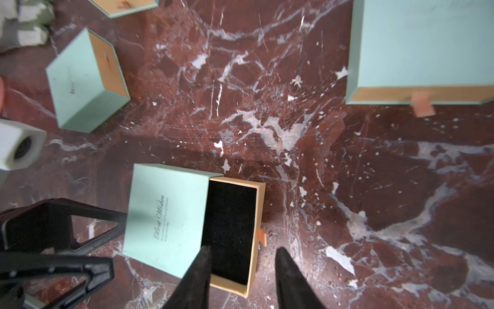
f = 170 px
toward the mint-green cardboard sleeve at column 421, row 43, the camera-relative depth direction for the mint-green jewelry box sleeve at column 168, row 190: closer
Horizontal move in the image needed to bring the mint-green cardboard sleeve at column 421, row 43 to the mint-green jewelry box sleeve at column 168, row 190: left.
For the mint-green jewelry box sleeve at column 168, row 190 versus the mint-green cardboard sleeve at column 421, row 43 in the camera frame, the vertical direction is down.
